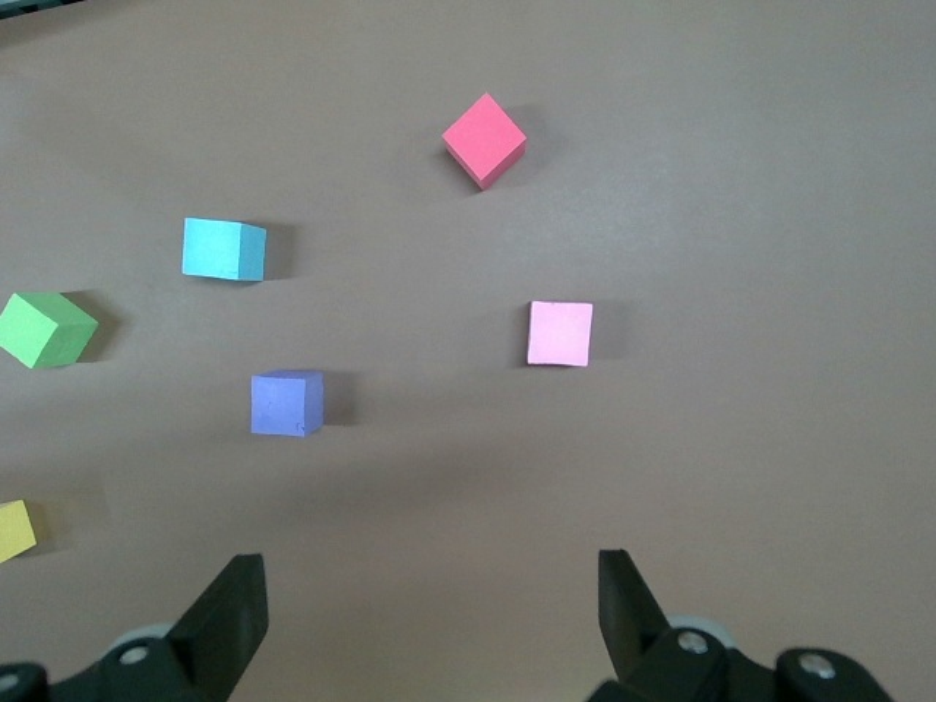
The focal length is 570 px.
Work out how far the red cube at x=484, y=139 is from the green cube at x=47, y=328.
~50.2 cm
Would a 10 cm slot accommodate the purple block at x=285, y=402 widthwise?
yes
Tell me the distance between the camera and the purple block at x=285, y=402.
~56.7 cm
How far back from the lens is the light blue block at x=223, y=247?
~58.2 cm
